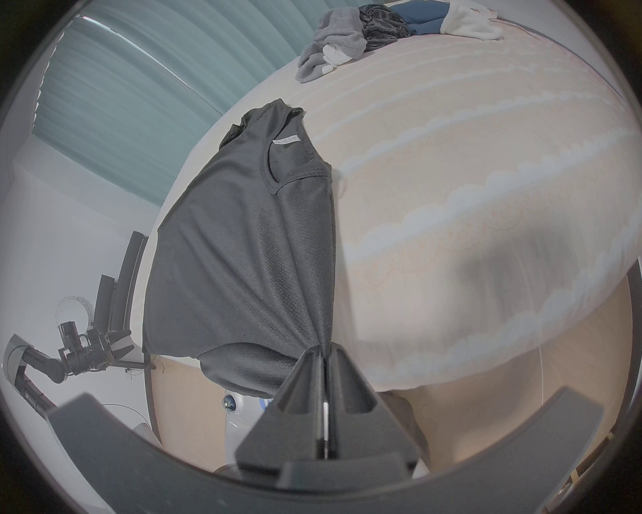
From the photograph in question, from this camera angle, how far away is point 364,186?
12.1 cm

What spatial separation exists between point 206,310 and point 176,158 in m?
2.218

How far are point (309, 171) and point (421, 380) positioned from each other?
0.174 m

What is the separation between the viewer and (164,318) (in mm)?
214

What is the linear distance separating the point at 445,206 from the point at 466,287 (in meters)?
0.047

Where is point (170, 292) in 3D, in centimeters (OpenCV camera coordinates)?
(-24.6, 5.8, 22.4)

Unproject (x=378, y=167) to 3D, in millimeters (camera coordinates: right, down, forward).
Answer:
(44, -68, 120)

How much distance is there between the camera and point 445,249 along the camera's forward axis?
82mm

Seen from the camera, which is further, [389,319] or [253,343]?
[253,343]

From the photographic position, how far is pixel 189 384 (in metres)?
0.844

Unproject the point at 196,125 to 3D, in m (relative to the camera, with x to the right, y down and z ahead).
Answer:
(-1.169, -1.228, 1.155)

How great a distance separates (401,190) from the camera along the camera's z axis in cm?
10.4

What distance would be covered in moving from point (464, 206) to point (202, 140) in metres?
1.457

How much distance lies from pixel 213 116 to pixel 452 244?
193.2 centimetres

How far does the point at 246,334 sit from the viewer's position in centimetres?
13.0

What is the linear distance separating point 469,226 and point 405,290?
0.052 meters

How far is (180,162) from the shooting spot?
4.777 ft

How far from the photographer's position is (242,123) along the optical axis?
0.340m

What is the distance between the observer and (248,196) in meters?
0.182

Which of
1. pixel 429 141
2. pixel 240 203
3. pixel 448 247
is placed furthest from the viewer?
pixel 240 203

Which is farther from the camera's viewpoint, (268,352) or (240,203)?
(240,203)

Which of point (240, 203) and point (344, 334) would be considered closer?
point (344, 334)

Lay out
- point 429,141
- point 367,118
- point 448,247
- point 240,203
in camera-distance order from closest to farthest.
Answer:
point 448,247
point 429,141
point 367,118
point 240,203
